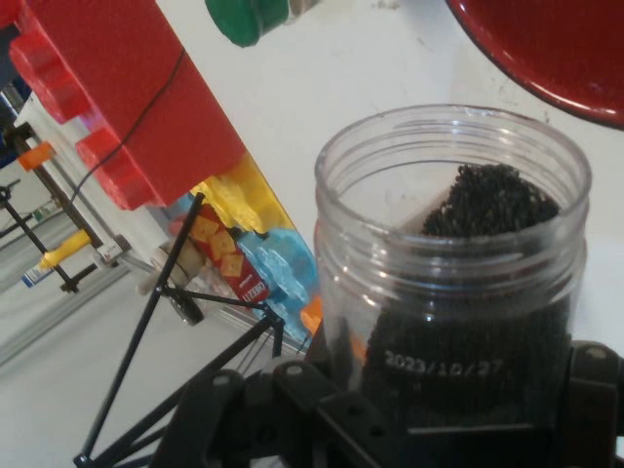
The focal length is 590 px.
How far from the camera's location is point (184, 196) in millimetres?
1185

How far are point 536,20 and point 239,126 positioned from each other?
415 mm

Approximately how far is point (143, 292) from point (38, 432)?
1295mm

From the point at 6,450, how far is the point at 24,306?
0.977 meters

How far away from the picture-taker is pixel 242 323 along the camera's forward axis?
5.045 feet

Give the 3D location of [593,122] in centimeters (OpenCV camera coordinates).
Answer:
(9.7, -3.9, 20.8)

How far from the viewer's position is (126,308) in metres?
2.385

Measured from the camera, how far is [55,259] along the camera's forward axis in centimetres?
185.7

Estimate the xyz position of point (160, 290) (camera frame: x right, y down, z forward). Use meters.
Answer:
(-0.266, 0.099, 1.021)

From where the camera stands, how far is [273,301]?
1138 mm

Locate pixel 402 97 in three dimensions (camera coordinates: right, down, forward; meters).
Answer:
(0.056, -0.086, 0.375)

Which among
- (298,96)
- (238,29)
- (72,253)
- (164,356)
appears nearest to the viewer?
(238,29)

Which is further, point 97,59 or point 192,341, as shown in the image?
point 192,341

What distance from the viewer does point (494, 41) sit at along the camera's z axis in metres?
0.221

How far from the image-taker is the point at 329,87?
0.433m

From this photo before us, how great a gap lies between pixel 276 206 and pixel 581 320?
1.984 ft

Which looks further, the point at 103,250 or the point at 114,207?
the point at 103,250

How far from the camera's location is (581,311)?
0.373m

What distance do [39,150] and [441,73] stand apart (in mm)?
1817

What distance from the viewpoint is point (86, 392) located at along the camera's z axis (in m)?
2.056

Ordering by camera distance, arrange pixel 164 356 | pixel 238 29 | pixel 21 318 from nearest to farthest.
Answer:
pixel 238 29 < pixel 164 356 < pixel 21 318

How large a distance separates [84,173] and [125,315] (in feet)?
2.829

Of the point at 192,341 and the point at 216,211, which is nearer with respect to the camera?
the point at 216,211
